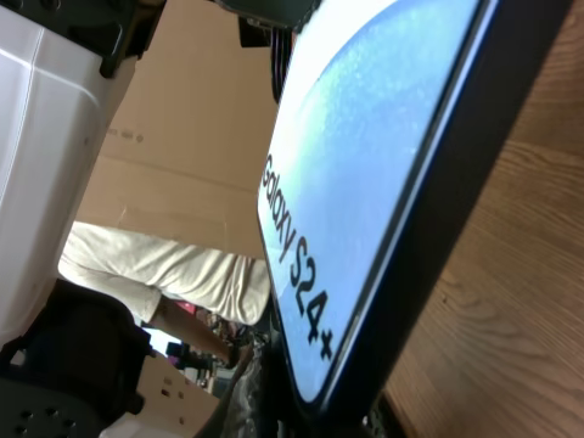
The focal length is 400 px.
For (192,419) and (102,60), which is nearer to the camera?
(102,60)

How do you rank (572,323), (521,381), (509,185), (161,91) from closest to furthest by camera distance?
(572,323) → (521,381) → (509,185) → (161,91)

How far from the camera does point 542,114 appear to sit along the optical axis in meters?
0.379

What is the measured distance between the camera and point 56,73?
16.6 cm

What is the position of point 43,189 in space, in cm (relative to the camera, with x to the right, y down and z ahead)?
(-12.1, -1.4, 19.2)

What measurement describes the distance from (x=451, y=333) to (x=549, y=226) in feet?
0.527

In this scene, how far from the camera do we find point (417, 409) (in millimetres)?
467

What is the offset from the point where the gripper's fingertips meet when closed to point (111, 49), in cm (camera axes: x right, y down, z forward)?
(-7.7, -10.6, 7.1)

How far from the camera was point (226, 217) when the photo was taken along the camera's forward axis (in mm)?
1158

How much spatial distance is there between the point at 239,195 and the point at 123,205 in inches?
13.64

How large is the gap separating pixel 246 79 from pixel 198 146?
0.226m

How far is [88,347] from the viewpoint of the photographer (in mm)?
277

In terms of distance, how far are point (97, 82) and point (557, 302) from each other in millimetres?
363

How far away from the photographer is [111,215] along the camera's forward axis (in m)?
1.175

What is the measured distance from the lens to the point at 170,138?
1067 mm

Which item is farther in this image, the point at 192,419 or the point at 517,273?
the point at 517,273

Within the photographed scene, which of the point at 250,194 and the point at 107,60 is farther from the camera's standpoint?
the point at 250,194

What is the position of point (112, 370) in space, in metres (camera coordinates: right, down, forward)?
(-0.127, 0.107, 0.280)

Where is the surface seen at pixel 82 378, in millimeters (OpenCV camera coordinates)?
(-138, 105, 260)

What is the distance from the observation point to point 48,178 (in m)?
0.190

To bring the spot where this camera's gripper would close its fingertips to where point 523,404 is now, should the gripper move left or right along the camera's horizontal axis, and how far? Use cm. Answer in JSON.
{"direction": "right", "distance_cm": 19.7}

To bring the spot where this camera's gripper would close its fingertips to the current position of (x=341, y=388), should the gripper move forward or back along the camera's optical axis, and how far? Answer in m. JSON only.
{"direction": "back", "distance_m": 0.036}

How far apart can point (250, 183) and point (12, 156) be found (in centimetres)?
92.9

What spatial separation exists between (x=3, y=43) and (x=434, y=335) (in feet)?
1.545

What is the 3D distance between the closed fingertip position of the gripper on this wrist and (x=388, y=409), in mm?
503

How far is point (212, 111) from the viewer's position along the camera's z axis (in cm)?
102.4

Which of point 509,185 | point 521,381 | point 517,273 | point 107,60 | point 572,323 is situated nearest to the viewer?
point 107,60
